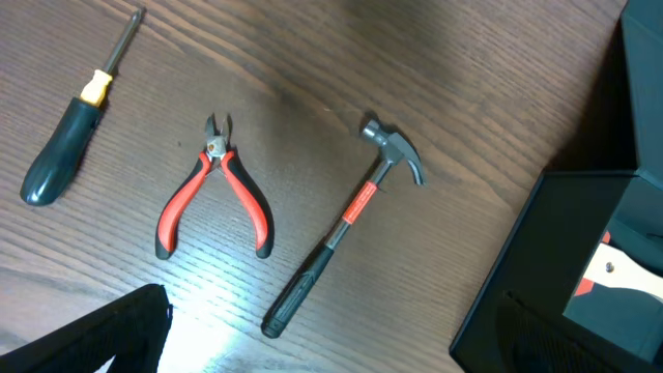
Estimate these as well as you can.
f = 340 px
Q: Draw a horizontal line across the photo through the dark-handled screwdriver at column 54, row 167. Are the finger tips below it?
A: yes
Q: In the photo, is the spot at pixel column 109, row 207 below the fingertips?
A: no
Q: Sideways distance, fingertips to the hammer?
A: 5 centimetres to the right
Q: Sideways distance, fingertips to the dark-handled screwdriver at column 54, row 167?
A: 18 centimetres to the left
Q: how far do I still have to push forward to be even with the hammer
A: about 18 centimetres
